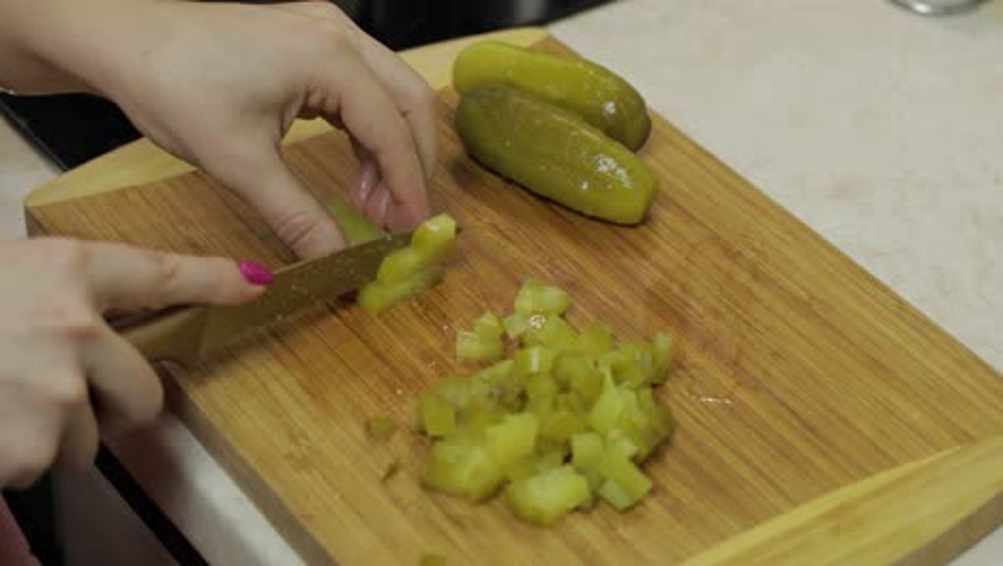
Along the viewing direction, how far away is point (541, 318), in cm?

about 124.9 cm

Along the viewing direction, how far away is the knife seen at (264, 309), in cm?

about 121.0 cm

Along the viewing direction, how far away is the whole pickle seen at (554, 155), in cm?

about 131.7 cm

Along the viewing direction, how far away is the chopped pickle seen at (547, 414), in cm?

about 117.3 cm

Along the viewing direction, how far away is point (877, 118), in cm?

about 146.9 cm

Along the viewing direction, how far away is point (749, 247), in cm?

about 131.9 cm

